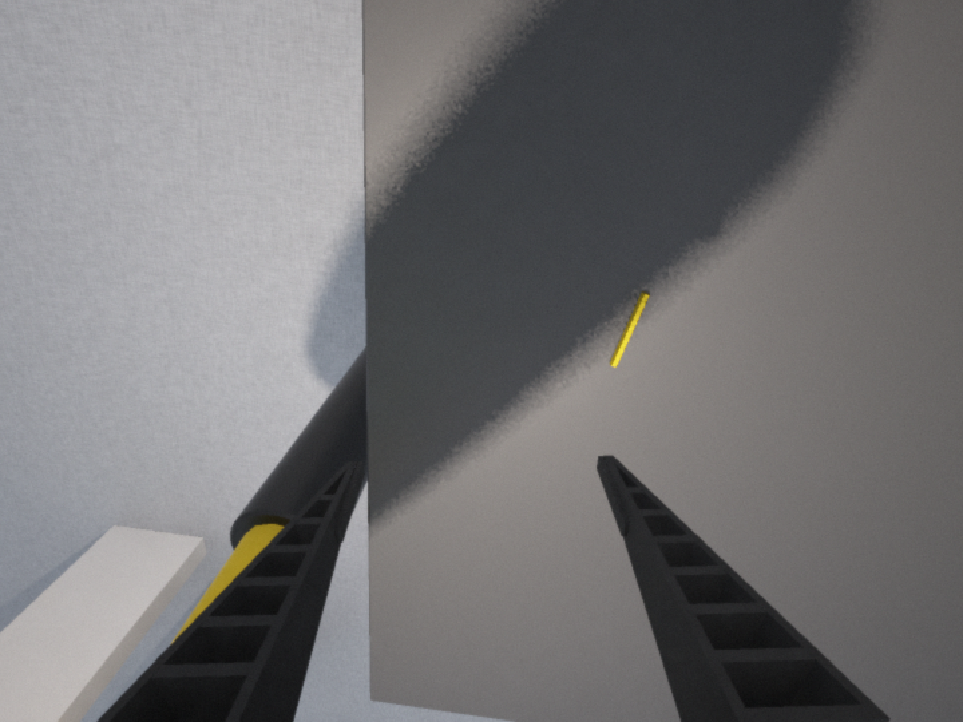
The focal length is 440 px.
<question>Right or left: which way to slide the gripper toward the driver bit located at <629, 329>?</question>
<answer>Right.</answer>
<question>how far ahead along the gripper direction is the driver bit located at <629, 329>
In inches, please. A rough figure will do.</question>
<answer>6 inches.</answer>
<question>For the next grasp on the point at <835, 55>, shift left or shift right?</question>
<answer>Right.</answer>
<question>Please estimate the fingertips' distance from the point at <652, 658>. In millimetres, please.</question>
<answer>436 millimetres.</answer>
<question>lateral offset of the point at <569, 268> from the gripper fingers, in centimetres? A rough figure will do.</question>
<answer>6 centimetres right.</answer>
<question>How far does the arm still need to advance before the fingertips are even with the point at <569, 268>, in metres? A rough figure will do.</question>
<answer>0.16 metres.</answer>
